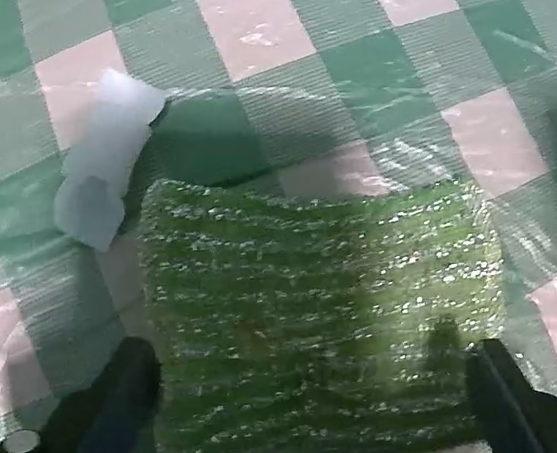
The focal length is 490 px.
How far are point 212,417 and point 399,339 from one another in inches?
2.10

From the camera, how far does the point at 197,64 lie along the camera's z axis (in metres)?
0.15

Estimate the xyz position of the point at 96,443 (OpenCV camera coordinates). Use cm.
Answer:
(-3.3, 3.9, 7.7)

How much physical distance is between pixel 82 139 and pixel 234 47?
5.6 cm

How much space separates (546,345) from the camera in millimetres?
138

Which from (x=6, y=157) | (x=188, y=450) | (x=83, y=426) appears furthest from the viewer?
(x=6, y=157)

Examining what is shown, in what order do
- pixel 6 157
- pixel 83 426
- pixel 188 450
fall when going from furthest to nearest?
pixel 6 157, pixel 188 450, pixel 83 426

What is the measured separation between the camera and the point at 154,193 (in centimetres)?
12.9

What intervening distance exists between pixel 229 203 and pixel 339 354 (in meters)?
0.05

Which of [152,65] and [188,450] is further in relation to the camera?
[152,65]

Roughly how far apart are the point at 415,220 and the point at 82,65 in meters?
0.12

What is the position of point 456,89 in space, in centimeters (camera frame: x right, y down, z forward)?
(6.0, -4.7, 15.2)

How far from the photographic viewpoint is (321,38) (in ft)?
0.49

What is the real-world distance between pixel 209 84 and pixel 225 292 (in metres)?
0.07

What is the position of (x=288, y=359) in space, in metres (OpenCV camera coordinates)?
(0.002, 0.034, 0.120)

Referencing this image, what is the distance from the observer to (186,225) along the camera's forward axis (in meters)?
0.12

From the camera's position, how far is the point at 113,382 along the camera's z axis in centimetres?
8.8

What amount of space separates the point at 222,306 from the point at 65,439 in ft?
0.18

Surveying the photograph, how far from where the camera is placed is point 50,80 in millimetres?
141

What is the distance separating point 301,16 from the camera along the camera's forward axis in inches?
5.95

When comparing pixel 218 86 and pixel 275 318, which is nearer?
pixel 275 318

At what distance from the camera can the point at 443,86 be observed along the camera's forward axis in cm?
15.2

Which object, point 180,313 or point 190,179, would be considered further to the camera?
point 190,179
